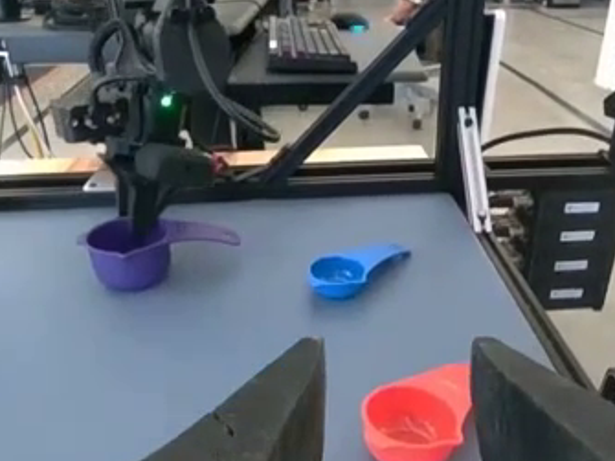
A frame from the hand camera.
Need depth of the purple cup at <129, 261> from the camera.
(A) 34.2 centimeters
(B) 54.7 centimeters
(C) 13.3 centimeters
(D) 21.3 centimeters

B

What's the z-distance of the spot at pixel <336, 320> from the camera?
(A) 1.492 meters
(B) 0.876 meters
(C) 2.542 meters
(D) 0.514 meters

D

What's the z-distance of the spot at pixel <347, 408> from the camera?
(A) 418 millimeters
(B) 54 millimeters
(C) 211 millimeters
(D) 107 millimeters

A

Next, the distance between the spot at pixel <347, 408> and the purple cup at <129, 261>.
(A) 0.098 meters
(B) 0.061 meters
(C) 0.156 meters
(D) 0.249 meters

D

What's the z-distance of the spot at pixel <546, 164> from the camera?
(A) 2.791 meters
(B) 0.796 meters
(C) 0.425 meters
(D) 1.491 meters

B

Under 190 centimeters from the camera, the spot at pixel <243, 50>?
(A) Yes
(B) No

A

